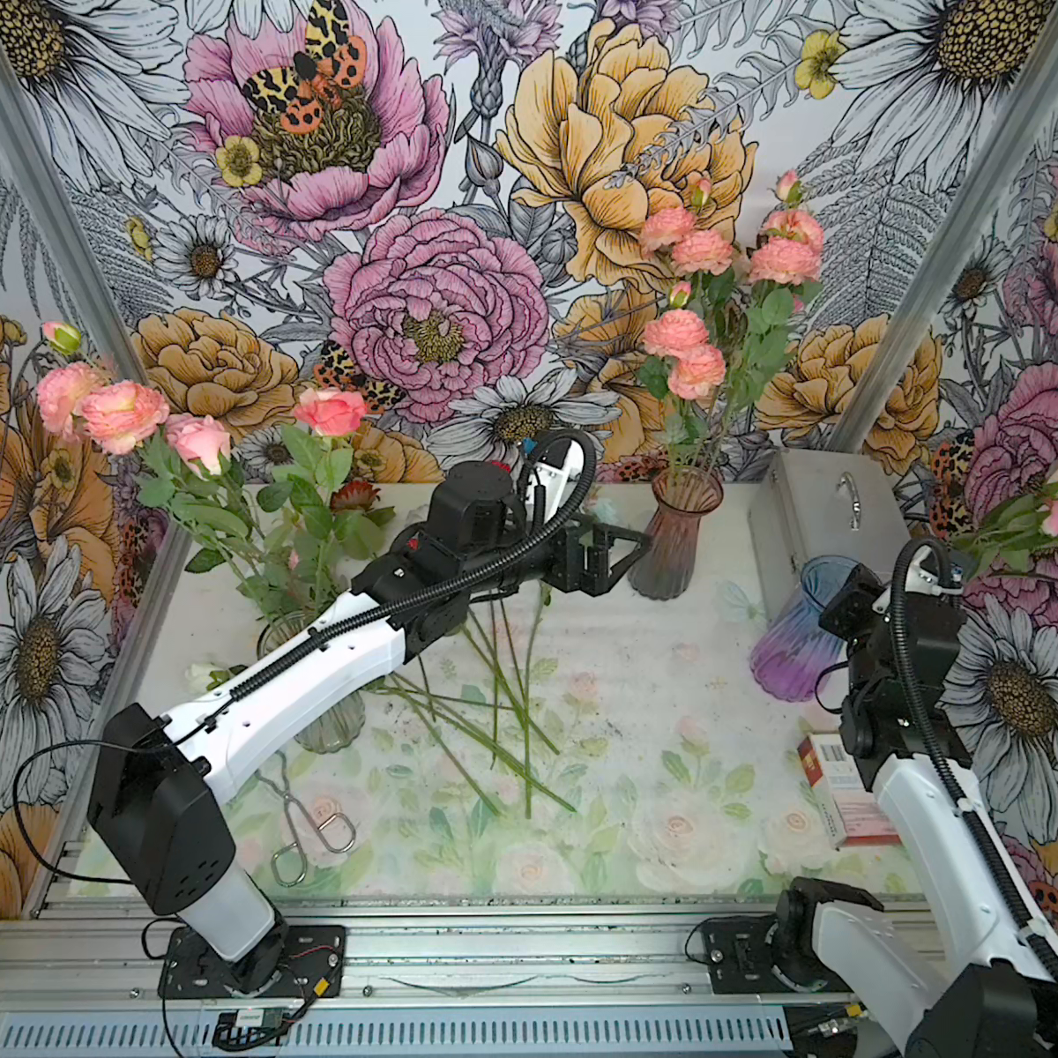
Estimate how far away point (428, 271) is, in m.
0.96
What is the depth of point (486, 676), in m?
0.99
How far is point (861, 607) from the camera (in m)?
0.71
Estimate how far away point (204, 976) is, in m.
0.74
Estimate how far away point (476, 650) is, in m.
1.01
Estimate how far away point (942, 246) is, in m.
0.91
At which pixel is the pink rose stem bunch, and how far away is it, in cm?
(182, 458), 66.7 cm
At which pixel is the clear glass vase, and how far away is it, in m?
(338, 731), 0.902 m
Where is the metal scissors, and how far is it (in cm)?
(288, 868), 82.5 cm
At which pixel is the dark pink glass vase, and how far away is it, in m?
(681, 494), 0.982 m
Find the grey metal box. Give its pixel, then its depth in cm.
(798, 510), 99.5 cm
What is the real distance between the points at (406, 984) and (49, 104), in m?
1.10
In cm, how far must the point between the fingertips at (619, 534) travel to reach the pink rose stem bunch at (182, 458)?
45.1
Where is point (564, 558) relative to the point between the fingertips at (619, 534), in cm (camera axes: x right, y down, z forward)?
-6.8, 2.4, -8.2
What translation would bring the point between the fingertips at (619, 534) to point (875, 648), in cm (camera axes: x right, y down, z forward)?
22.2, 10.8, -7.9
